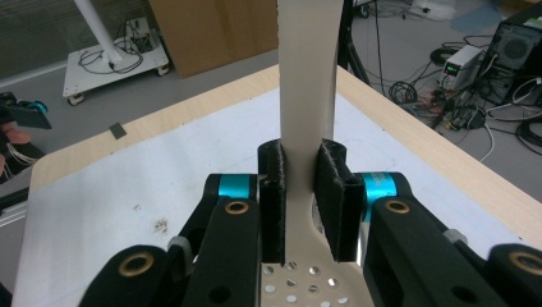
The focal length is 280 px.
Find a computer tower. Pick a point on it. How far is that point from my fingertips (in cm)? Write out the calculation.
Where the fingertips would meet: pixel (292, 169), depth ≈ 11.2 cm
Computer tower: pixel (510, 67), depth ≈ 123.7 cm
Ahead = object depth - fingertip depth = 123.7 - 11.2 = 112.5 cm
Right of the fingertips ≈ 106.6 cm
Down from the fingertips ≈ -39.1 cm
Distance = √(ahead² + right² + down²) = √(112.5² + 106.6² + (-39.1)²) = 159.8 cm
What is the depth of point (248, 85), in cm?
56.5
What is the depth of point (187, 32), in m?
1.665
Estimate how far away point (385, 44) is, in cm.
191.1
